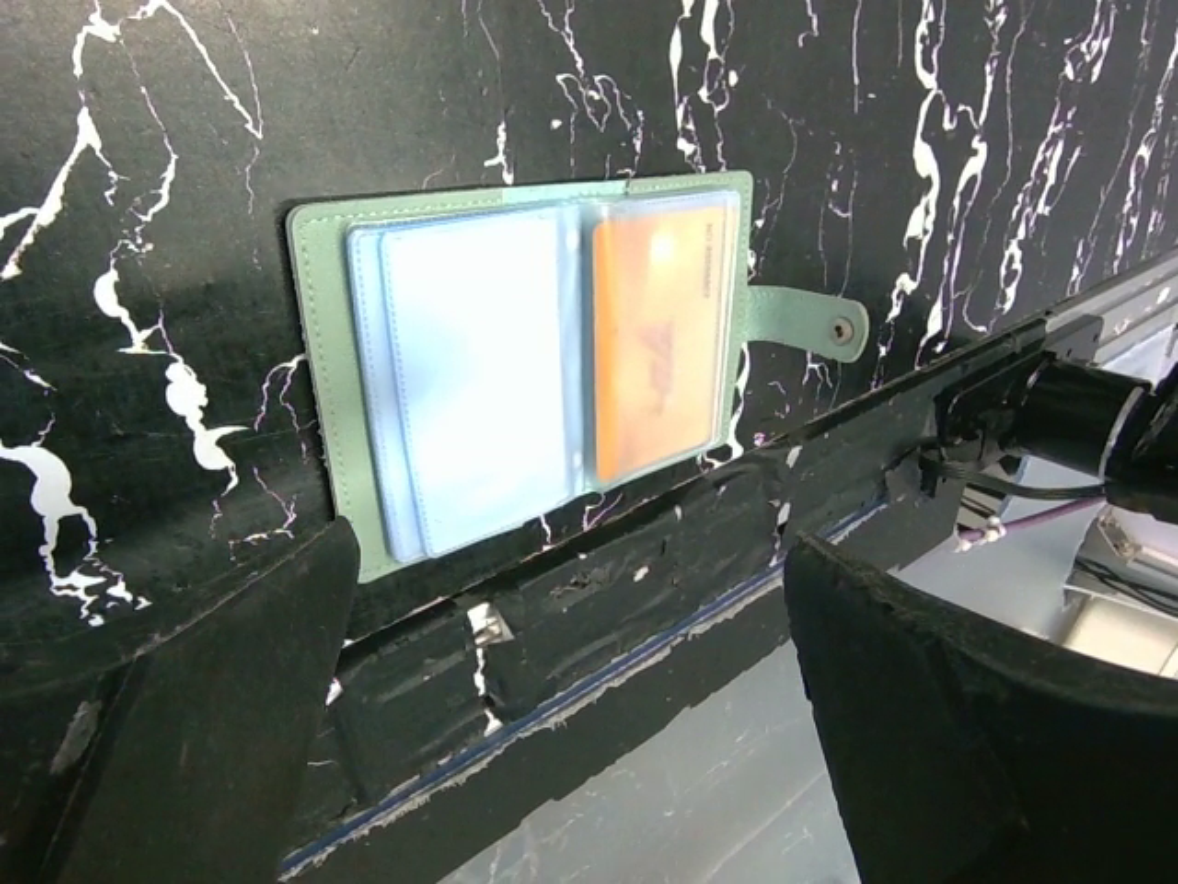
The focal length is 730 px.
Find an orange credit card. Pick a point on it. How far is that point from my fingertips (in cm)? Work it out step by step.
Where the fingertips would meet: at (567, 539), depth ≈ 14.9 cm
Orange credit card: at (659, 262), depth ≈ 22.9 cm
Forward = object depth - fingertip depth = 22.9 - 14.9 = 8.0 cm
Right of the fingertips ≈ 2.8 cm
Down from the fingertips ≈ -7.7 cm
Straight-line distance = sqrt(forward^2 + right^2 + down^2) = sqrt(8.0^2 + 2.8^2 + (-7.7)^2) = 11.5 cm
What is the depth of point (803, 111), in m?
0.259
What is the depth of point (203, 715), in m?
0.089
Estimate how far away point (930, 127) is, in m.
0.310
